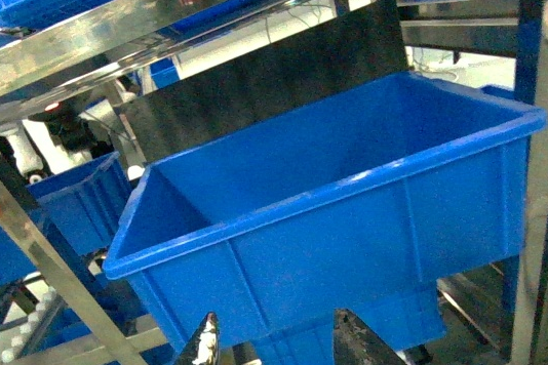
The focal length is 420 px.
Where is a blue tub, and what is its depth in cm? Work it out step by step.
Pixel: (380, 190)
Edges: (111, 278), (527, 140)
Size in pixels = √((527 − 111)² + (278 − 140)²) = 438 px
Physical size ≈ 42.3 cm
Distance = focal length × physical size / size in pixels = 420 × 42.3 / 438 = 40.6 cm
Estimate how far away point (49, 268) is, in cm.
50.4
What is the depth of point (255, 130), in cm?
68.6
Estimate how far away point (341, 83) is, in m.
0.68
